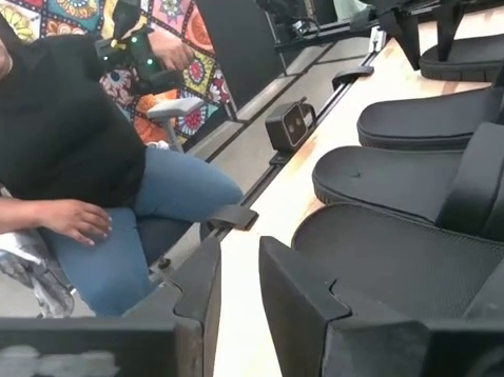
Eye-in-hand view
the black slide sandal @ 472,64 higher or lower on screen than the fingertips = higher
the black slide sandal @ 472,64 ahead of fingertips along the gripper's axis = 326 mm
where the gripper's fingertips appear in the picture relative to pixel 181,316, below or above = above
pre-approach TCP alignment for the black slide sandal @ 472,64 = 302 mm right, 53 mm up
